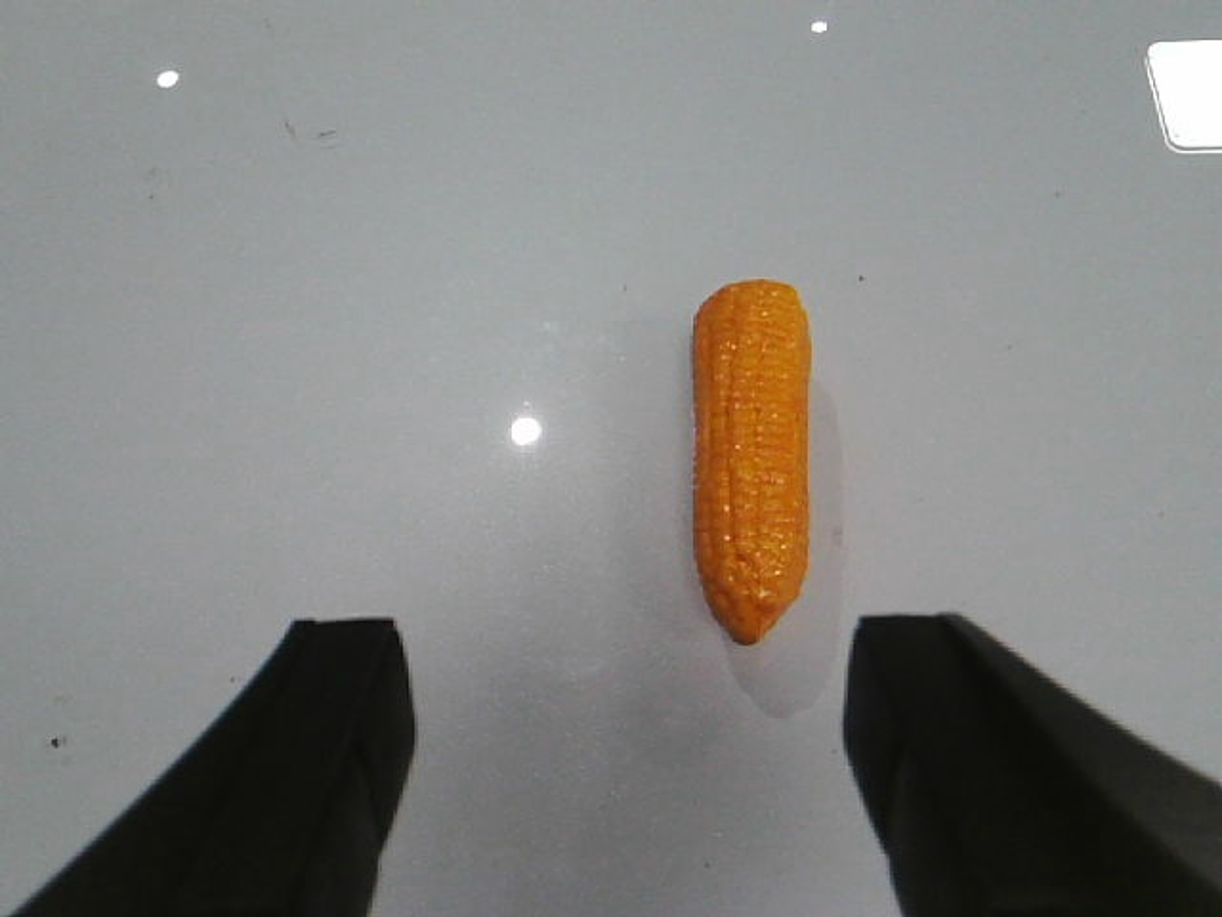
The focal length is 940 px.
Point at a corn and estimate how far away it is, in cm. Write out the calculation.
Position in the image: (753, 339)
Opposite edges: (752, 281), (752, 642)
Span in the image = 642 - 281 = 361 px
True span ≈ 13.1 cm
Depth = focal length × true span / span in the image = 940 × 13.1 / 361 = 34.1 cm
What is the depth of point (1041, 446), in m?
0.35
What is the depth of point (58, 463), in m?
0.39
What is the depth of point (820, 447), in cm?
35.8
